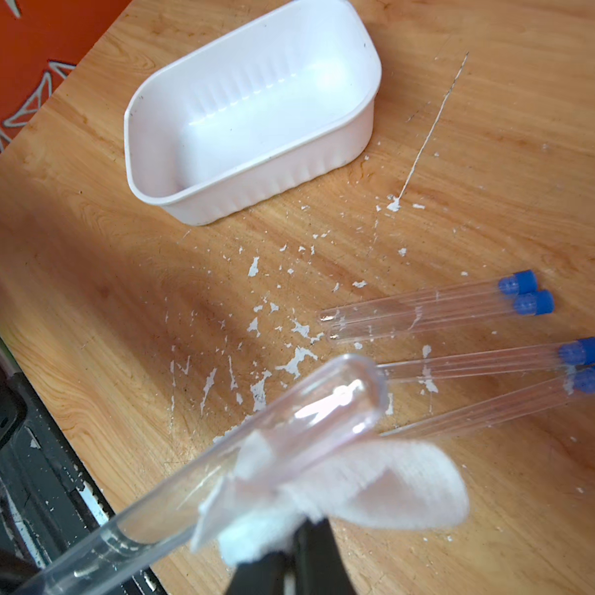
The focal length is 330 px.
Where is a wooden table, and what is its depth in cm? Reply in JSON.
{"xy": [546, 129], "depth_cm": 28.7}
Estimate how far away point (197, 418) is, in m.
0.29
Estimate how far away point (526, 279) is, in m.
0.24
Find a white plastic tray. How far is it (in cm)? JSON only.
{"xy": [262, 175], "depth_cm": 29.9}
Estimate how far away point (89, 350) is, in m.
0.35
